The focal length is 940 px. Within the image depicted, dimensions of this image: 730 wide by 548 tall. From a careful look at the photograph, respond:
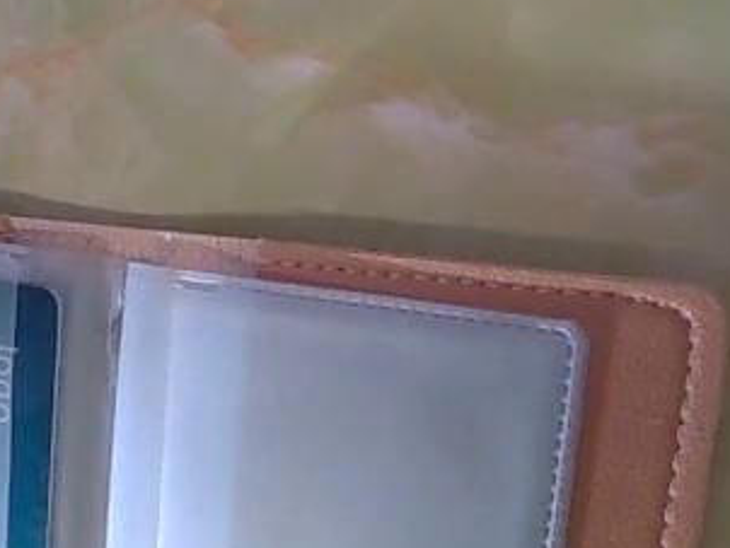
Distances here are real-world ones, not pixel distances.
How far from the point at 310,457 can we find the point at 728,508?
0.174 feet

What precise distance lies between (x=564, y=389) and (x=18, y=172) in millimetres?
90

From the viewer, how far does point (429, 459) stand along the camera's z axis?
0.388 ft

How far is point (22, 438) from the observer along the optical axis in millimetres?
137

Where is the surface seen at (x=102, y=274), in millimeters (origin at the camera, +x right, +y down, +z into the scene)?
(-37, 0, 137)

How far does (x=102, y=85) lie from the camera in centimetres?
14.3

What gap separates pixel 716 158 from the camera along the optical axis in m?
0.11

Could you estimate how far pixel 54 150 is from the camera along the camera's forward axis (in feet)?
0.48

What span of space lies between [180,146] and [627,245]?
6.4cm

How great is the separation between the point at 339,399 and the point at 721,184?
0.176 feet

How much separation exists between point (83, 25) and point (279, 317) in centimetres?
5.5

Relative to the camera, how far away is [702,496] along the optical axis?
10.7cm

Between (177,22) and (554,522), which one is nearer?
(554,522)

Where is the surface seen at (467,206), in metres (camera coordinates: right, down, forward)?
(0.013, -0.008, 0.120)

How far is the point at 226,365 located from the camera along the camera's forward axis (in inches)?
5.07

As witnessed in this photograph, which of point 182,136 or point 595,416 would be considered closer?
point 595,416

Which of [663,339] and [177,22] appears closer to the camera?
[663,339]

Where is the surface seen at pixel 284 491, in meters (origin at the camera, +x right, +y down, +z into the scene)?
(-0.011, 0.029, 0.125)

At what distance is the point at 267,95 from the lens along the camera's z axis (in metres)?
0.13

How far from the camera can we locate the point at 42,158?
0.15 metres
